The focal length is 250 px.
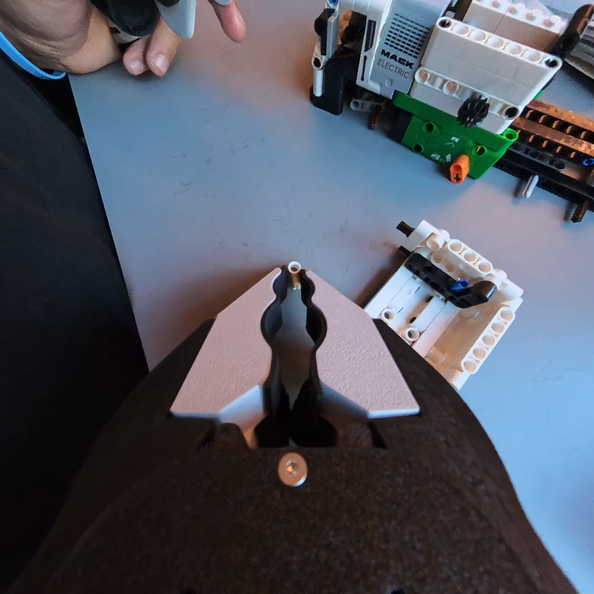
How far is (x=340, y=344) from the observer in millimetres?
84

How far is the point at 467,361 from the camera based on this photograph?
4.69 inches

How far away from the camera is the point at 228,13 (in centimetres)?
15.0

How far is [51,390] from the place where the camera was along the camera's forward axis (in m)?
0.119

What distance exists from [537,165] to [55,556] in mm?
256

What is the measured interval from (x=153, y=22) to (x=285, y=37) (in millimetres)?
109

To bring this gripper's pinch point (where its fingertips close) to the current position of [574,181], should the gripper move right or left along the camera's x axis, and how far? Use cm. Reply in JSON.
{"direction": "right", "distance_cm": 17.1}

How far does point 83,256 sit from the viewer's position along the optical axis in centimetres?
14.7

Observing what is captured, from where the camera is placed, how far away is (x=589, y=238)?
0.503ft

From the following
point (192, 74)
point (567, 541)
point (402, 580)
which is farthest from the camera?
point (192, 74)

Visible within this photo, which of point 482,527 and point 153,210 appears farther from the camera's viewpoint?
point 153,210

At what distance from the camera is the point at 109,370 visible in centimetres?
14.3

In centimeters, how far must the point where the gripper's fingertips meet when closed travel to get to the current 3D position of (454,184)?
12.2

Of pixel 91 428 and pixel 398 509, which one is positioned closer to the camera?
pixel 398 509

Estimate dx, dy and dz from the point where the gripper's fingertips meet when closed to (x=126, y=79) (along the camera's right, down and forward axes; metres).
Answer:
(-0.133, -0.156, 0.044)

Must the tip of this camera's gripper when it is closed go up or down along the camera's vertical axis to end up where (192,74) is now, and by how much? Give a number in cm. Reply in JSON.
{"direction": "up", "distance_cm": 15.9}

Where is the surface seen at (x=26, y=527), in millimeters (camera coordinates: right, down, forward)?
(-114, 97, 105)

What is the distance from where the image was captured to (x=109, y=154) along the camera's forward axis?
18.1 cm

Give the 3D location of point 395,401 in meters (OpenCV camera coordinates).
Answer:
(0.026, 0.028, 0.066)

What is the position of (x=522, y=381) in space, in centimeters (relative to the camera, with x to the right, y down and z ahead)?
(12.4, 4.6, 13.7)

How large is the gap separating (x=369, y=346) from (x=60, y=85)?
309mm

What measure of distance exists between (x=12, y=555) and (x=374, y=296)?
196 millimetres

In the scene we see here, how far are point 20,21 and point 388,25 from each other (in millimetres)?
223

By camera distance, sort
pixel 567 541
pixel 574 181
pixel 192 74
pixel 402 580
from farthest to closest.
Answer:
pixel 192 74
pixel 574 181
pixel 567 541
pixel 402 580

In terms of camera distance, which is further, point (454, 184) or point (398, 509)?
point (454, 184)

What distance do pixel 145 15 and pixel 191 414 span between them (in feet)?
0.658

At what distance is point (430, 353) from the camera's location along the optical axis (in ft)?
0.444
